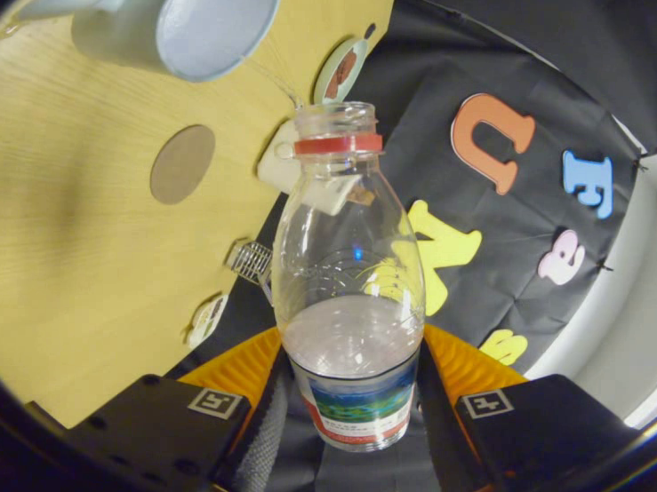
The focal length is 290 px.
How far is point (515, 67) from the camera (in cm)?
84.8
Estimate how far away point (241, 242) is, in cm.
62.5
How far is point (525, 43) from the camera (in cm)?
75.9
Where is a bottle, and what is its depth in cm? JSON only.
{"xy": [347, 274], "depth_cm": 9.4}
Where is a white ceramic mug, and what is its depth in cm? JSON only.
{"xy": [149, 35], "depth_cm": 7.2}
